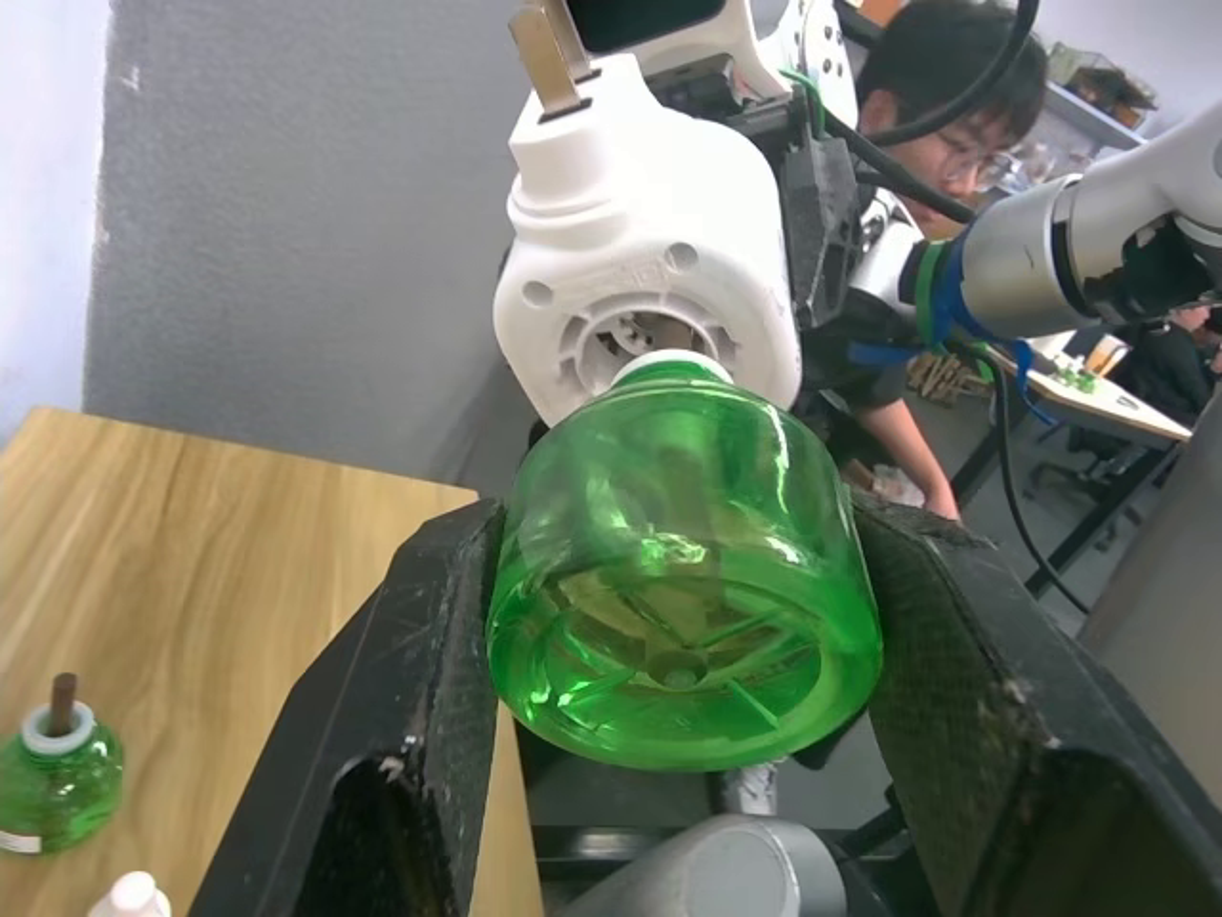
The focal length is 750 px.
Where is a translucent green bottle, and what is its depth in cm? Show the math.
Location: (684, 619)
Endpoints: (491, 611), (852, 522)
Size in the image = sqrt((852 - 491)**2 + (611 - 522)**2) = 372 px
True size ~ 4.1 cm
Depth = focal length * true size / size in the image = 750 * 4.1 / 372 = 8.3 cm
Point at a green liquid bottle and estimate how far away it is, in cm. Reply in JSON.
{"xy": [62, 784], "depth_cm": 26.0}
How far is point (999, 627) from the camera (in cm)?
6.5
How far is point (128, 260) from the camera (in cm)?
67.4
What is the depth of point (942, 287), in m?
0.345
